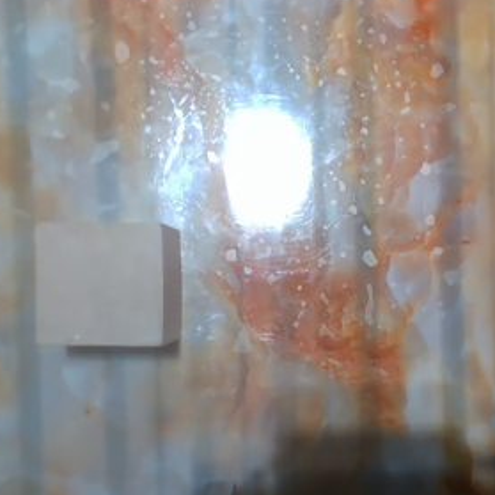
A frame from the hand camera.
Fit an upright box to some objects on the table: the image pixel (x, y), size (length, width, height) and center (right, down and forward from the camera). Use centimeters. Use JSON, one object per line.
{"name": "white cube block", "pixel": [98, 284], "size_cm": [6.4, 5.6, 6.0], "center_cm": [-6.5, 1.8, 39.9]}

